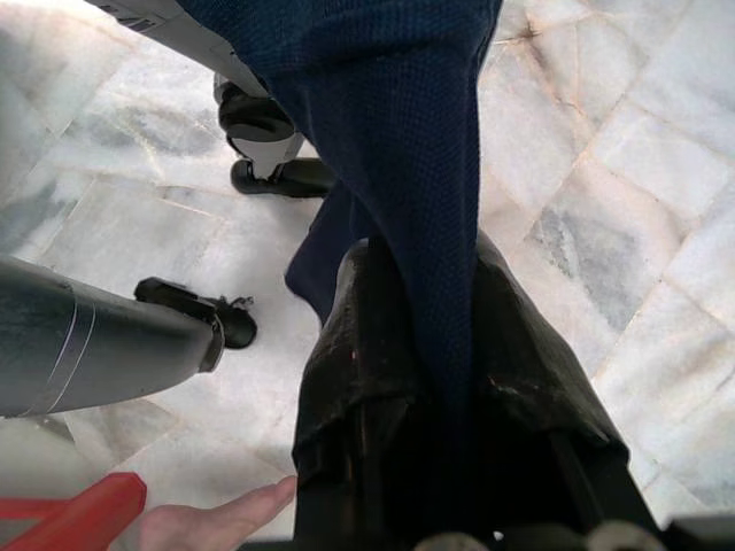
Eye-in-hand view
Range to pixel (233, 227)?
Estimated at 756 mm.
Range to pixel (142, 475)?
Estimated at 716 mm.
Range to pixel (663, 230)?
Estimated at 813 mm.
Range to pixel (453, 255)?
Estimated at 60 mm.
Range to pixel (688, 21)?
Estimated at 862 mm.
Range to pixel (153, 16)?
Estimated at 285 mm.
